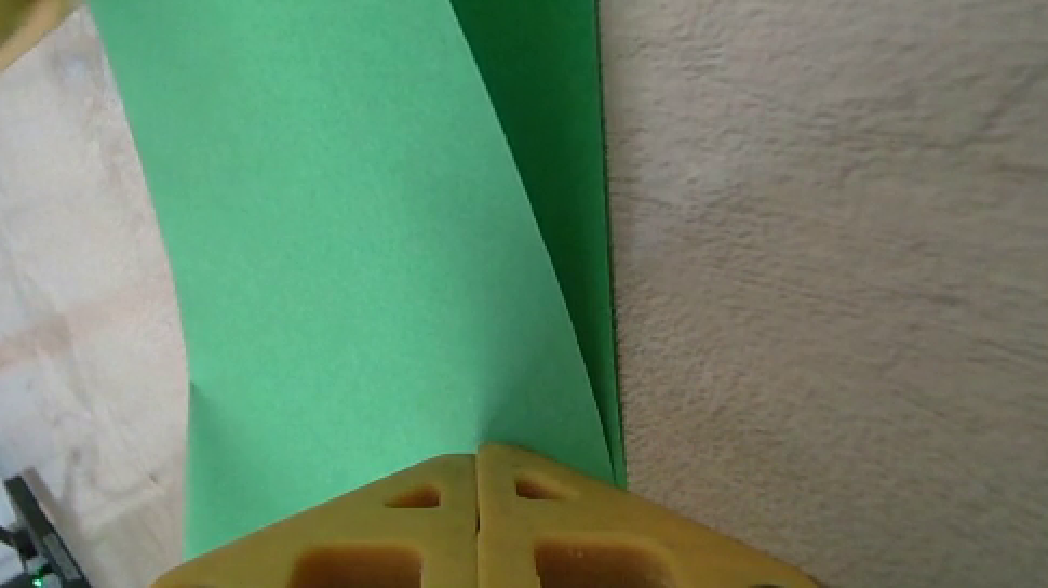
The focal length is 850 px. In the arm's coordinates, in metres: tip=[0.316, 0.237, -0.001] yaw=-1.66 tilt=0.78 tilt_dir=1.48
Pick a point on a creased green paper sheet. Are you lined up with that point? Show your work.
Creased green paper sheet: at (374, 316)
Where the gripper would land if it went straight down: (491, 486)
Error right in the picture ≈ -0.018 m
Error up in the picture ≈ 0.014 m
Picture right, in the arm's axes = (cos(yaw), sin(yaw)) = (cos(-1.66), sin(-1.66)) = (-0.089, -0.996)
Picture up, in the arm's axes = (-sin(yaw), cos(yaw)) = (0.996, -0.089)
Move = error right × picture right + error up × picture up = -0.018 × (-0.089, -0.996) + 0.014 × (0.996, -0.089) = (0.016, 0.017) m
Goal = tip + move = (0.316, 0.237) + (0.016, 0.017) = (0.332, 0.254) m
Length of the move = √(0.016² + 0.017²) = 0.023 m
Lined up (within 0.02 m)? 0.023 ≥ 0.02, so no
